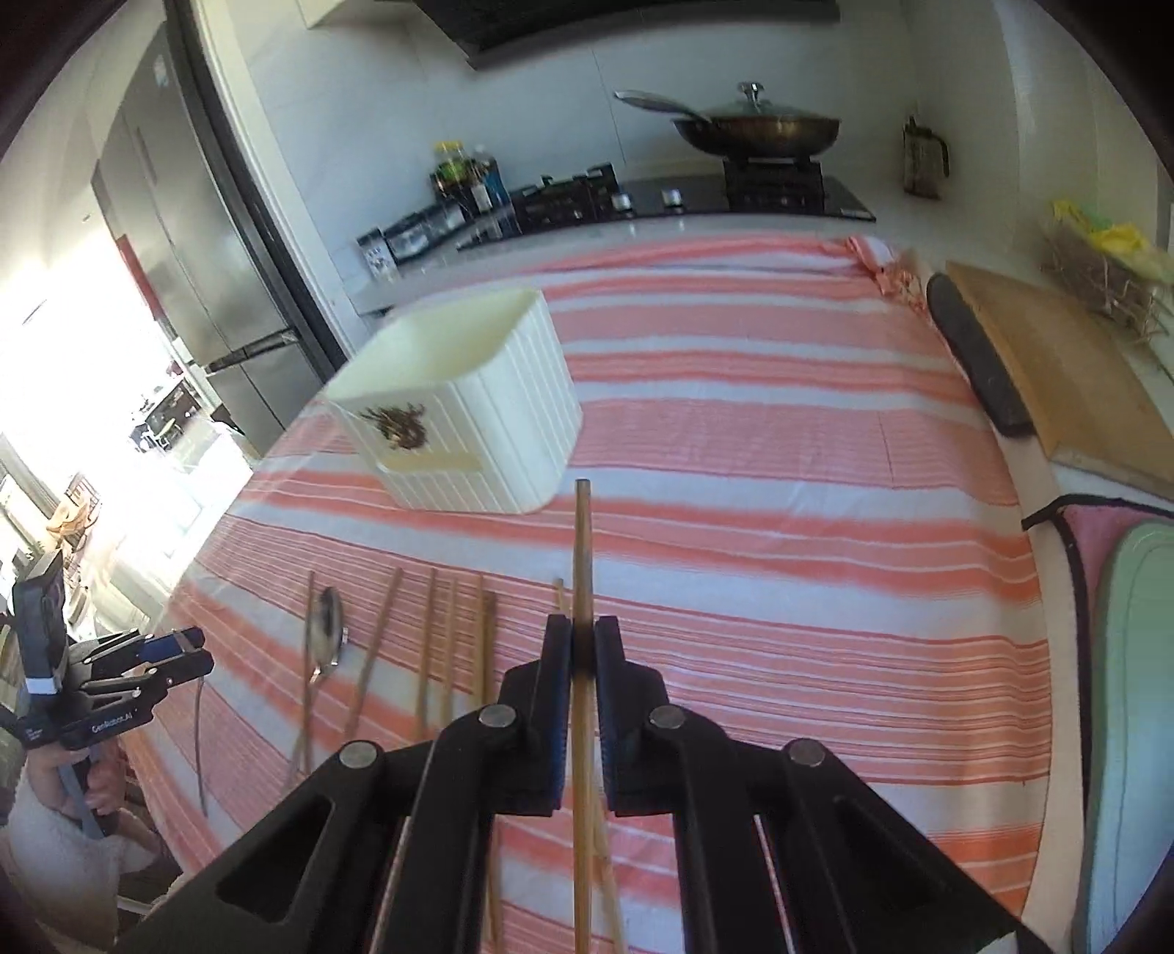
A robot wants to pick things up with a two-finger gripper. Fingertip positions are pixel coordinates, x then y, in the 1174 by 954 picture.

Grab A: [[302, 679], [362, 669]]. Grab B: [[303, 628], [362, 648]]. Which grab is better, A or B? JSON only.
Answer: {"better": "B", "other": "misses"}

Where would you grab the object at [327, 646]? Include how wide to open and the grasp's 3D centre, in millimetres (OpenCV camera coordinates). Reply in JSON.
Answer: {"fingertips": [[307, 630], [365, 615]], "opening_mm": 64, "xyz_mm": [-191, 90, 307]}

